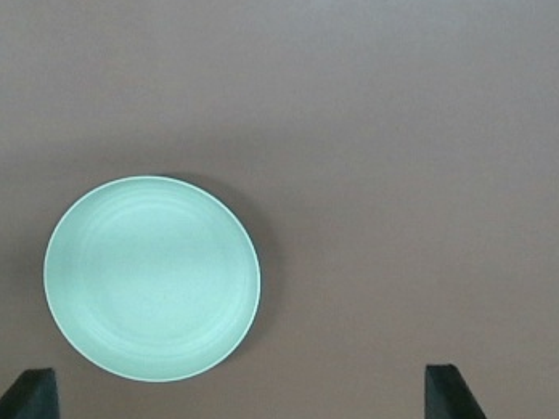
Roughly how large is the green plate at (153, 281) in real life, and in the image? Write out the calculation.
Real size ~ 22.2 cm
Edge pixels: (45, 279), (259, 279)
Size in pixels = 259 - 45 = 214 px
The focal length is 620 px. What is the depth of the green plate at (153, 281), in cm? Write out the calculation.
Distance = focal length * real size / size in pixels = 620 * 22.2 / 214 = 64.3 cm
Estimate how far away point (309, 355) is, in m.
0.68
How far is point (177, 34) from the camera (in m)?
0.62
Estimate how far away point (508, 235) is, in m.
0.65
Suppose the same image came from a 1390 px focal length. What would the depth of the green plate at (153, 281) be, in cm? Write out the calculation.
Distance = focal length * real size / size in pixels = 1390 * 22.2 / 214 = 144.2 cm
